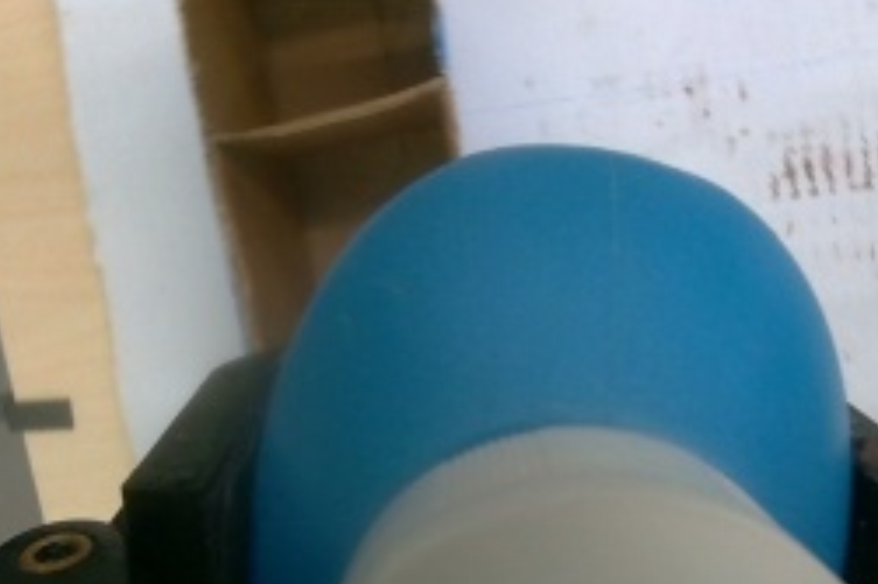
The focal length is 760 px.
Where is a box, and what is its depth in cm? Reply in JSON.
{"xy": [306, 8], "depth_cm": 44.3}
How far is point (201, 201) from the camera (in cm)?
47.2
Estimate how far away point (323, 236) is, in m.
0.47
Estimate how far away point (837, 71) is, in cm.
44.5
